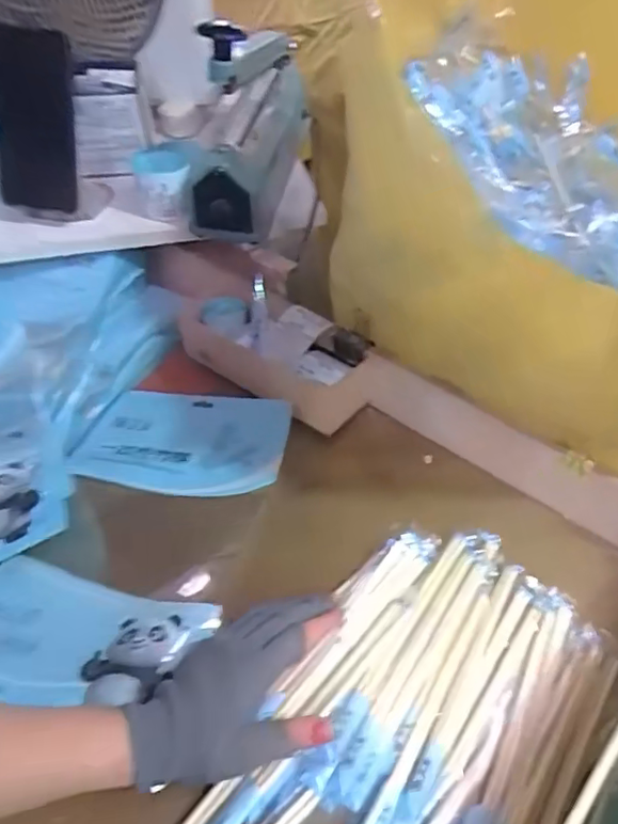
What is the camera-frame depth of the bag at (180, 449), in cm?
61.2
